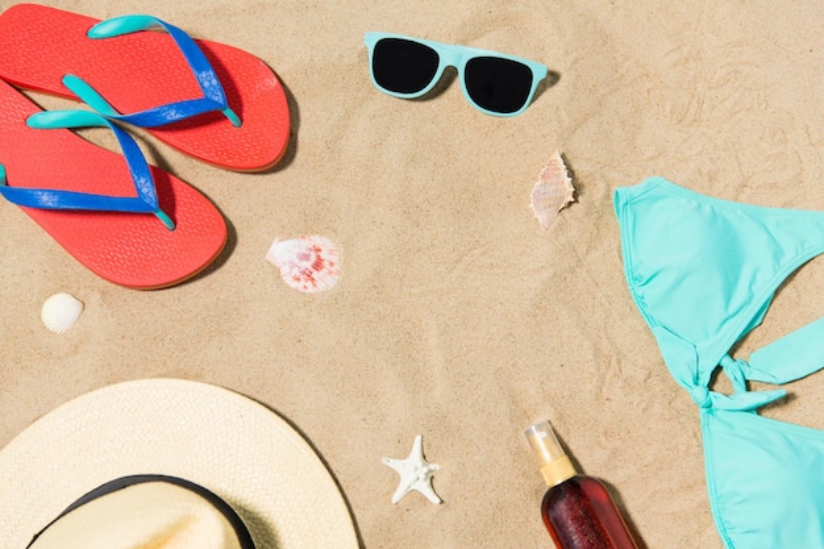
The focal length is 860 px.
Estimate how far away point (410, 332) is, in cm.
70.0
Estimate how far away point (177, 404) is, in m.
0.65
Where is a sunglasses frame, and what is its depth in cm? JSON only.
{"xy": [456, 62], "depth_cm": 70.7}
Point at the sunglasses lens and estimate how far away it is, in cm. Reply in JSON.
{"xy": [403, 65], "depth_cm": 70.7}
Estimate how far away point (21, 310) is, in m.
0.69
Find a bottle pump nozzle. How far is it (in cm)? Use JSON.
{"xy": [549, 454], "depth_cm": 64.3}
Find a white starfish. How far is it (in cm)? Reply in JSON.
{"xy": [413, 473], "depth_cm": 67.4}
